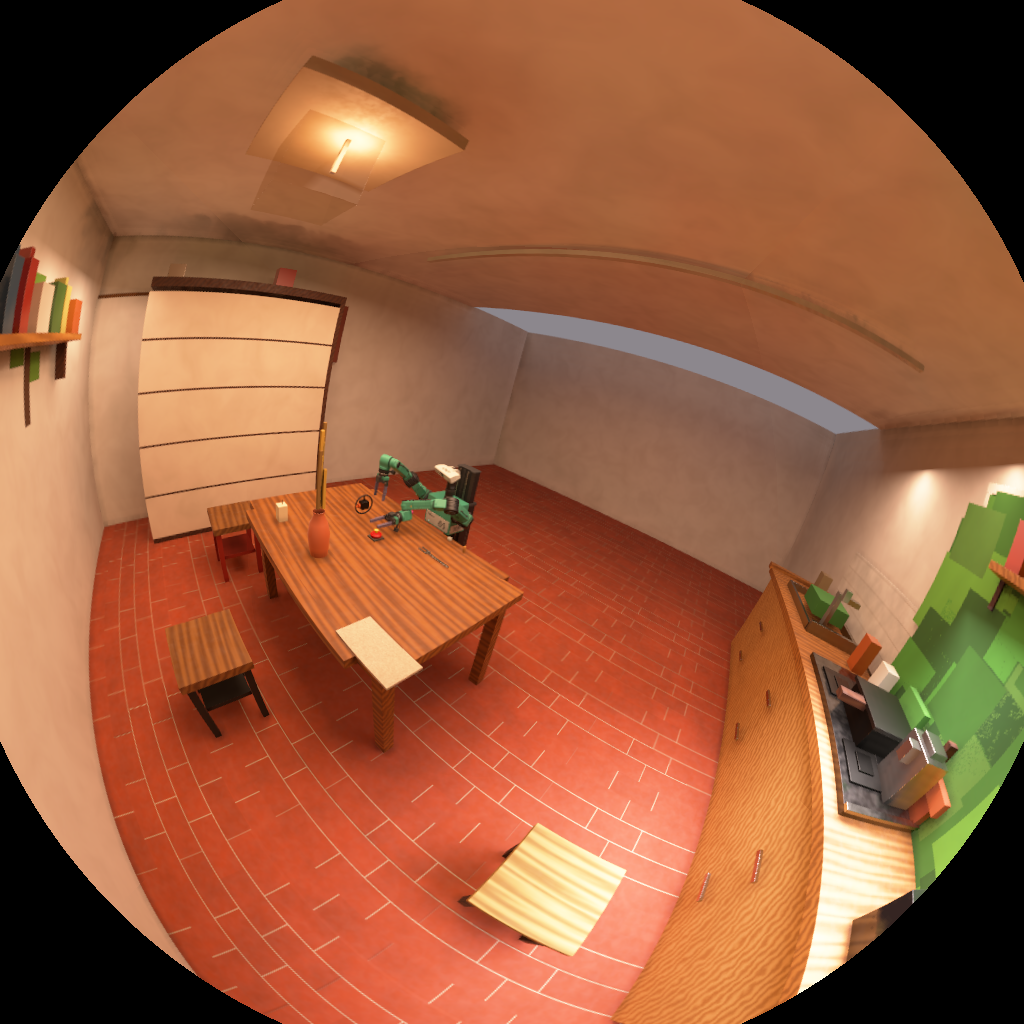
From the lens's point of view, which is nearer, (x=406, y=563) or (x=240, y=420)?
(x=406, y=563)

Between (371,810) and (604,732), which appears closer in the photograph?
(371,810)

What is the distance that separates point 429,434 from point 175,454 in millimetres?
3845

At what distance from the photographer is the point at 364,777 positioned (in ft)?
3.84

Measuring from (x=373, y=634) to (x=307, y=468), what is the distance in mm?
2670

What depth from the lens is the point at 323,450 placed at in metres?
1.34

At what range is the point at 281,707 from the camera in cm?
132.7

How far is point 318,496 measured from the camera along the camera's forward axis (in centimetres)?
139.6

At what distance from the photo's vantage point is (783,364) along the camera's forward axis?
87.91 inches

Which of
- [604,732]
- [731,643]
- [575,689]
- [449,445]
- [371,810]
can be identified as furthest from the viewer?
[449,445]

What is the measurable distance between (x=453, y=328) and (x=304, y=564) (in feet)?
14.61

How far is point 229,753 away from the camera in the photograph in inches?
36.76

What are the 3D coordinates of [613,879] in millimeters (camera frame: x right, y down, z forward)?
(350, 1268, 625)

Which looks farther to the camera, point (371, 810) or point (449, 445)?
point (449, 445)

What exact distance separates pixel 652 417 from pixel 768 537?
108.82 inches

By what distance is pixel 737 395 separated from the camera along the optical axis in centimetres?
423.7

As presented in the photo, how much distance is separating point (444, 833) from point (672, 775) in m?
1.40

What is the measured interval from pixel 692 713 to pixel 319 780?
249.1 cm

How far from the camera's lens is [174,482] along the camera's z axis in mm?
1896

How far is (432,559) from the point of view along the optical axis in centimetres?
180.5

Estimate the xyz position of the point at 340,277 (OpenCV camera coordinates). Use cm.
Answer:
(-198.2, -271.0, 289.6)

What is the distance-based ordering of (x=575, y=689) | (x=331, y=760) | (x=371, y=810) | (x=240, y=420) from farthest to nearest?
1. (x=240, y=420)
2. (x=575, y=689)
3. (x=331, y=760)
4. (x=371, y=810)

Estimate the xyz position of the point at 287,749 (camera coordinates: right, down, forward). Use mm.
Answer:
(-1122, 1187, 1128)
